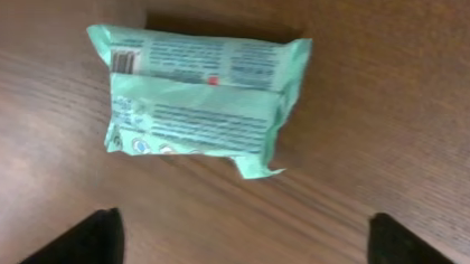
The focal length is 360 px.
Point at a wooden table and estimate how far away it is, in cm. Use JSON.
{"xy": [464, 33], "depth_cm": 16.4}
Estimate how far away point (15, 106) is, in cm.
29.3
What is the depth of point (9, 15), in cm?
27.4
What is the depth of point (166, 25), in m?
0.22
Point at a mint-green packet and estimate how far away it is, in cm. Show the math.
Position in the image: (201, 101)
Endpoints: (111, 97), (292, 109)
Size in the image = √((292 − 111)² + (109 − 97)²) = 181 px
Real size ≈ 9.4 cm
Depth = focal length × real size / size in the image = 360 × 9.4 / 181 = 18.7 cm
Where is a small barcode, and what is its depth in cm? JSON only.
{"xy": [124, 62], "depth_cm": 18.8}
